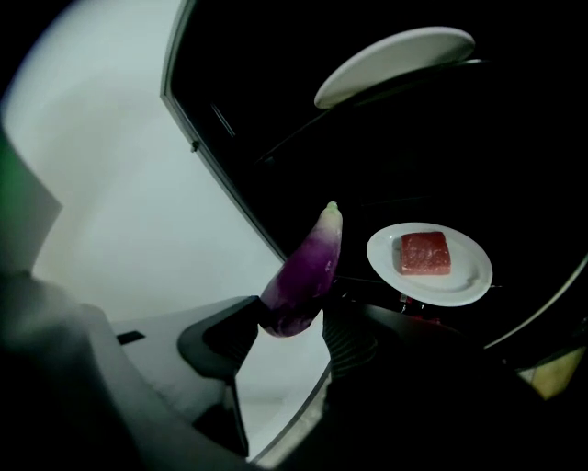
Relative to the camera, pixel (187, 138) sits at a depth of 0.13 m.
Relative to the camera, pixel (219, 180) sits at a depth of 0.16 m.
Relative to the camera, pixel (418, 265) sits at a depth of 0.14 m.
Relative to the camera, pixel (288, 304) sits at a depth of 0.09 m.
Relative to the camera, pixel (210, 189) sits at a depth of 0.17 m.
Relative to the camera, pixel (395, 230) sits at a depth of 0.19 m.
